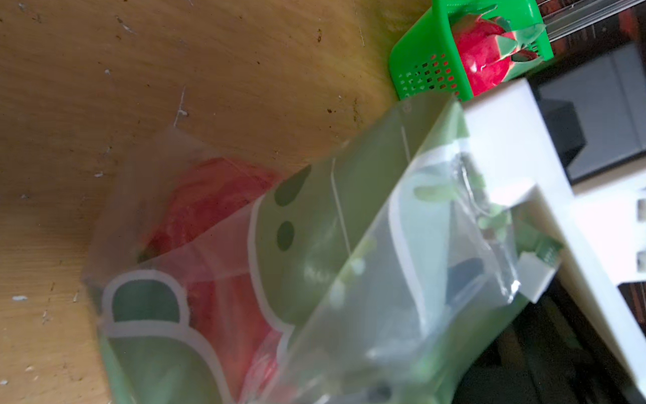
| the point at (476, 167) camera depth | 7.6cm |
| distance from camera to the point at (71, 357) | 18.3cm |
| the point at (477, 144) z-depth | 7.8cm |
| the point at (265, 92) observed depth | 27.6cm |
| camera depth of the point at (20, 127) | 18.3cm |
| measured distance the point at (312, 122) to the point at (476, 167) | 23.9cm |
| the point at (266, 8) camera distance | 28.9cm |
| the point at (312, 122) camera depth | 30.4cm |
